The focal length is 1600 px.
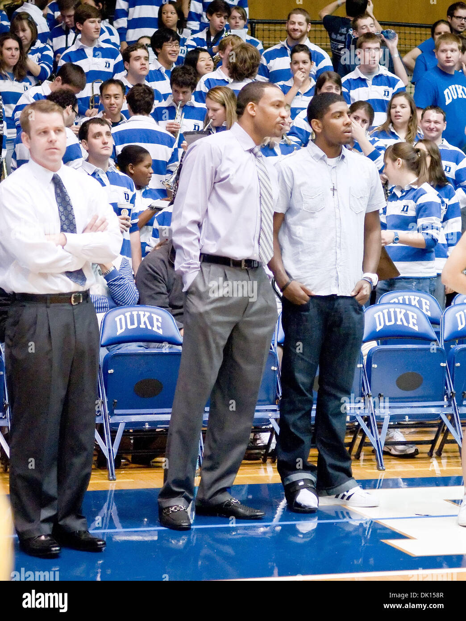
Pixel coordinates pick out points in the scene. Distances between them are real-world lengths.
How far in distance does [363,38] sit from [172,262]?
9.72 m

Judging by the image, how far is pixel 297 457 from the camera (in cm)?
845

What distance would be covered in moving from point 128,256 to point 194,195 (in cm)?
438

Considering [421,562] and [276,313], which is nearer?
[421,562]

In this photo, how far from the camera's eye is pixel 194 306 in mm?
7703

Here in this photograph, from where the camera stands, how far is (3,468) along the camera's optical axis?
10.1 metres

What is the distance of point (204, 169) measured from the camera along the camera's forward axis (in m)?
7.75

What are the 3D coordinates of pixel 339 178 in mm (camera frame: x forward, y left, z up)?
(8469, -563, 698)

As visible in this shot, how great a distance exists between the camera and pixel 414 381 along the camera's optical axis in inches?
432

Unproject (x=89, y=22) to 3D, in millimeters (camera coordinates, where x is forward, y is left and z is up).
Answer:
(16969, 1521, 3048)

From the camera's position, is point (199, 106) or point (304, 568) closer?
point (304, 568)

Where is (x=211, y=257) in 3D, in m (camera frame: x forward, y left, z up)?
(7.80, 0.11, 0.26)

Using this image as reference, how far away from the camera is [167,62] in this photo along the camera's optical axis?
59.3ft

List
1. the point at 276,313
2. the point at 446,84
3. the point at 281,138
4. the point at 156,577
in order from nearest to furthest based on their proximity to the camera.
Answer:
1. the point at 156,577
2. the point at 276,313
3. the point at 281,138
4. the point at 446,84

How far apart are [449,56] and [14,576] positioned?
13.3m

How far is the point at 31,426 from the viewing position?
6.75 meters

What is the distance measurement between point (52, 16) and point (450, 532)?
13607 mm

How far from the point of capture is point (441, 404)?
1094 cm

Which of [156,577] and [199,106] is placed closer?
[156,577]

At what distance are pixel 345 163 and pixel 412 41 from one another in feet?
51.7

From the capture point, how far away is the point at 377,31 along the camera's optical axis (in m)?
20.1

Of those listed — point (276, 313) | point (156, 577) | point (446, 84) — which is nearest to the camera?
point (156, 577)

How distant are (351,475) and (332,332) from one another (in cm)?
81
